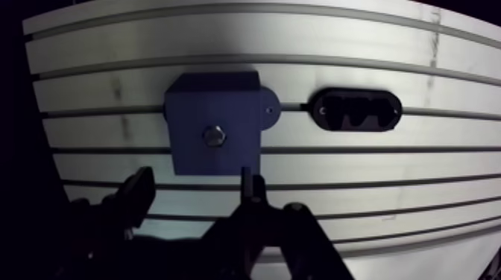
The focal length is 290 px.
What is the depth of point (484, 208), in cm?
36.4
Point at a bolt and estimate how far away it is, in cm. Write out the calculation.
Pixel: (215, 135)
Edges: (203, 136), (226, 136)
Span in the image = 226 - 203 = 23 px
Actual span ≈ 1.8 cm
Distance from the camera = focal length · actual span / span in the image = 290 · 1.8 / 23 = 22.7 cm
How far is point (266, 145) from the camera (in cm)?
30.9
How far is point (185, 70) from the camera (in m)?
0.271
